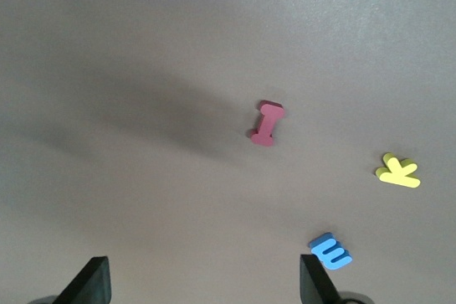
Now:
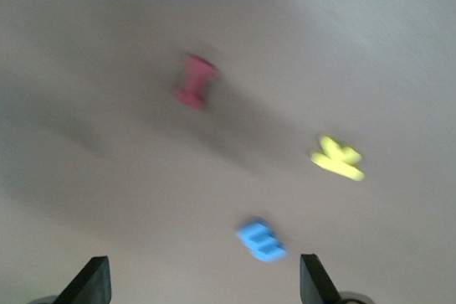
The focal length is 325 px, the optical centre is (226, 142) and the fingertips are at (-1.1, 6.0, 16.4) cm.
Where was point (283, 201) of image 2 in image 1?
[347, 215]
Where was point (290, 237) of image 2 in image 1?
[356, 244]
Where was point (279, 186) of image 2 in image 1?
[343, 202]
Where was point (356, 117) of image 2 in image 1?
[413, 133]
